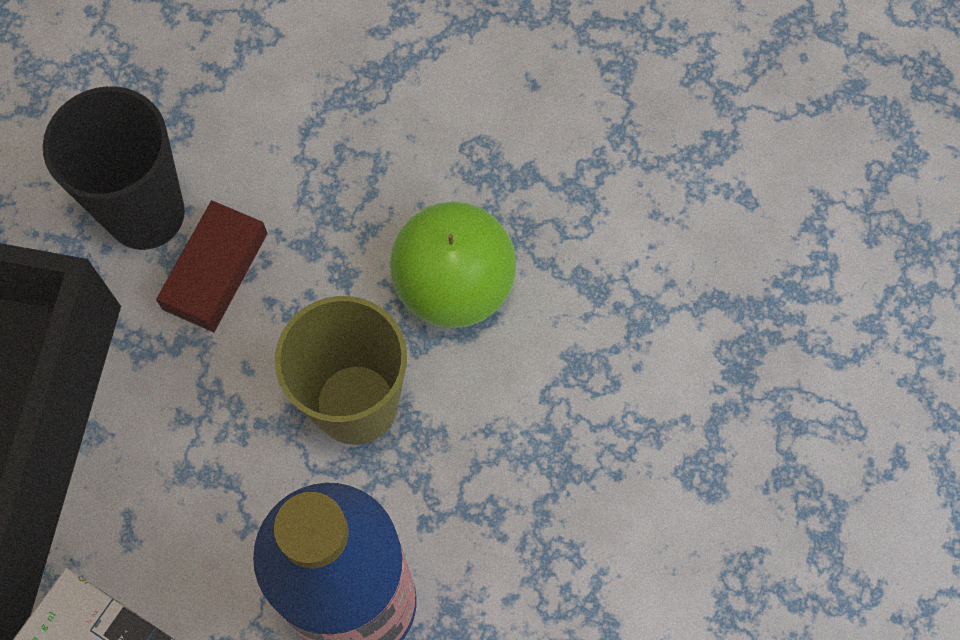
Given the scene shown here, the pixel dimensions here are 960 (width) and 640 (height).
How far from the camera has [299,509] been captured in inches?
24.59

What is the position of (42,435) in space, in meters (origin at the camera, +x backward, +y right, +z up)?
(-0.783, -0.230, -0.061)

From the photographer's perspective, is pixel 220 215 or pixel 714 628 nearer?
pixel 714 628

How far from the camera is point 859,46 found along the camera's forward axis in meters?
0.924

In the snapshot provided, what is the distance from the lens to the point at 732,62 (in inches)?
36.28

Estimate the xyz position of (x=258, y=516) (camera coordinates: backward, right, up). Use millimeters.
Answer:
(-831, -124, -110)

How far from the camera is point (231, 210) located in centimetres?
87.2

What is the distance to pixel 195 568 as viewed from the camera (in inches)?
32.37

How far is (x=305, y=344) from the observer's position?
2.634 feet

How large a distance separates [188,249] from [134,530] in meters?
0.164

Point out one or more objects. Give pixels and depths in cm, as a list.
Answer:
- block (212,266): 86.1 cm
- cup (114,158): 86.9 cm

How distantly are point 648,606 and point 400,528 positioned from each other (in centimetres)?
14.3

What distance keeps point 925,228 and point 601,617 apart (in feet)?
0.990

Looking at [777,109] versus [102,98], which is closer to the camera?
[102,98]

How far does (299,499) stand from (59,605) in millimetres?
189

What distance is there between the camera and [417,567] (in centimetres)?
82.1

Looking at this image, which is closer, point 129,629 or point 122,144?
point 129,629

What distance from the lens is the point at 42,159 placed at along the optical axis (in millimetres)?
906
